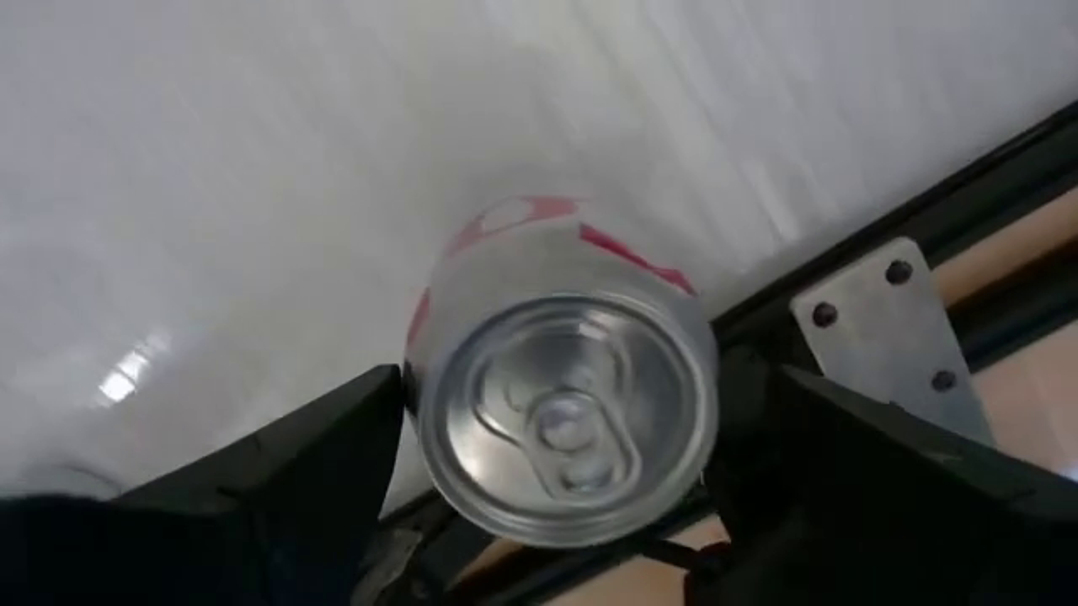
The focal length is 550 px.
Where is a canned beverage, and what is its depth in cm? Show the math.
Pixel: (563, 367)
Edge pixels: (410, 376), (717, 366)
Apparent span = √((717 − 410)² + (376 − 366)²) = 307 px
Real span ≈ 5.6 cm
Depth = focal length × real span / apparent span = 550 × 5.6 / 307 = 10.0 cm
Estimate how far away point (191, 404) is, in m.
0.236
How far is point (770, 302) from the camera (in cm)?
22.1
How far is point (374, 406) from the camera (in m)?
0.088
